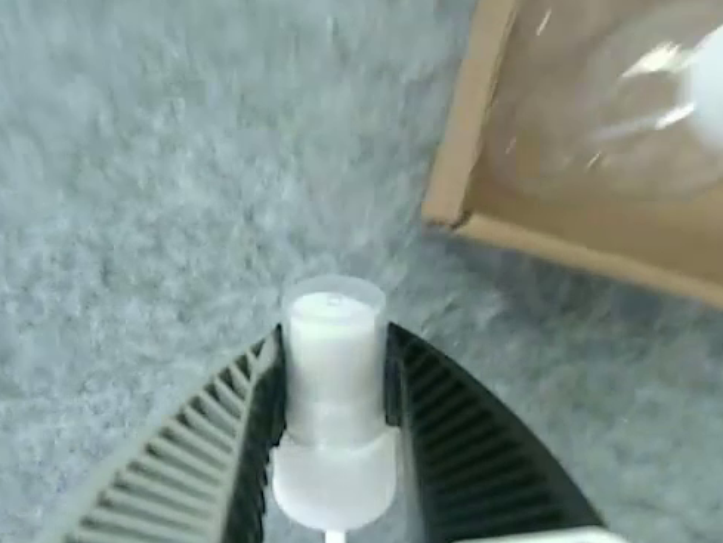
depth from camera for the spot at (454, 144)
A rough figure will do. Write numbers in words.
Answer: nineteen centimetres
The spot at (518, 268) is how far from the camera? A rough figure will do. Write numbers in words.
Answer: twenty-one centimetres
how far is the spot at (703, 385) from the spot at (454, 144) in real life
A rough figure will do. Write numbers in words.
Answer: eleven centimetres
Tell me the distance between the camera and the spot at (527, 272). A rough figure will do. Write numbers in words.
Answer: twenty-one centimetres
distance camera the spot at (147, 412)
A rough figure will do. Write numbers in words.
Answer: twenty-one centimetres
Quick sanity check: the spot at (572, 88) more than 10 centimetres out from the camera? True or false?
Answer: true
Report the depth value at the spot at (703, 385). A rough figure will do. Write numbers in words.
Answer: twenty-one centimetres
